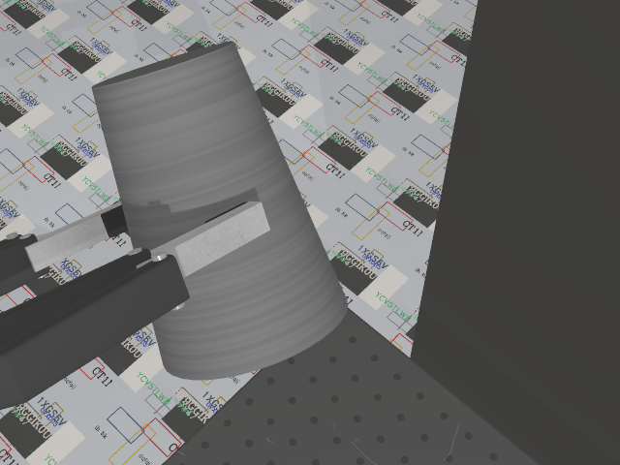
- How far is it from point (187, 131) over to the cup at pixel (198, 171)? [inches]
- 0.6 in
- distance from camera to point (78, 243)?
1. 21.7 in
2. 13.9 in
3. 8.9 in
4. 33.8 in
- 2.
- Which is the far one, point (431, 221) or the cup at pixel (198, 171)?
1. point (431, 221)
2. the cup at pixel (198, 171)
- 1.
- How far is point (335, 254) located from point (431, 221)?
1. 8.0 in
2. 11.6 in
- 1.
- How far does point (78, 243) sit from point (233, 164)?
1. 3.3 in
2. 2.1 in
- 1.
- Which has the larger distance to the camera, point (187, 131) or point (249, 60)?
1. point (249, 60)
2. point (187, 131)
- 1.
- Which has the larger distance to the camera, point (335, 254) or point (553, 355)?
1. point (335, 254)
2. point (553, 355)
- 1.
